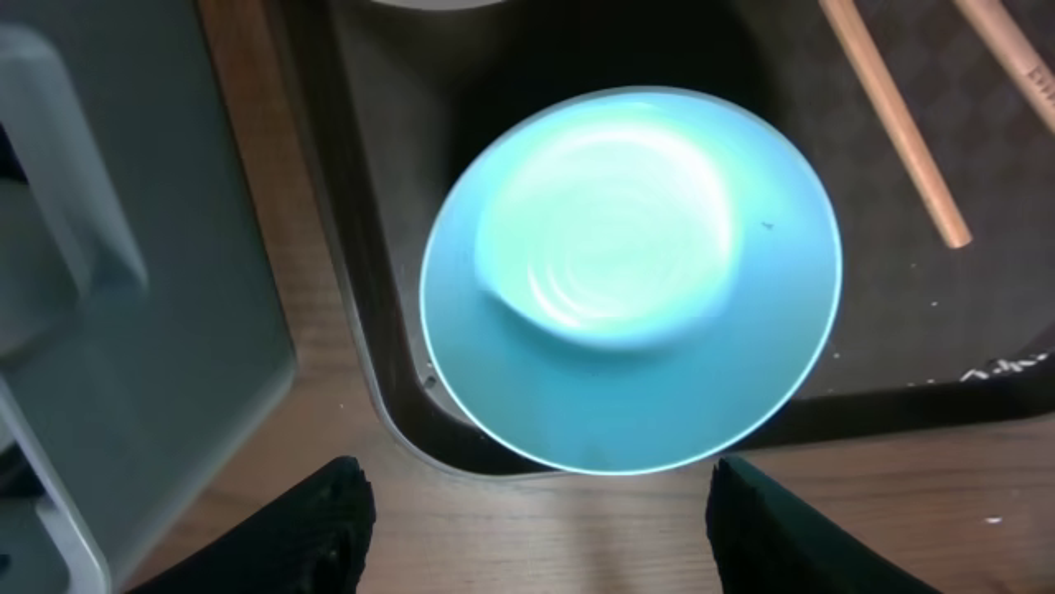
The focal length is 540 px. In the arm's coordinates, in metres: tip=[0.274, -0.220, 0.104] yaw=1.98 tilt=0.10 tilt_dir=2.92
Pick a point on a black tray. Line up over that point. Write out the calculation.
Black tray: at (412, 81)
Spot straight below the gripper: (513, 281)
Gap right in the image ~ -0.032 m
Gap up in the image ~ 0.067 m
Image right, in the arm's axes = (cos(yaw), sin(yaw)) = (cos(1.98), sin(1.98)) = (-0.398, 0.917)
Image up, in the arm's axes = (-sin(yaw), cos(yaw)) = (-0.917, -0.398)
Move = gap right * image right + gap up * image up = -0.032 * (-0.398, 0.917) + 0.067 * (-0.917, -0.398) = (-0.049, -0.056) m
Target = tip + move = (0.274, -0.220) + (-0.049, -0.056) = (0.225, -0.276) m
Length of the move = sqrt((-0.049)**2 + (-0.056)**2) = 0.074 m
Already lined up (within 0.02 m)? 0.074 >= 0.02, so no
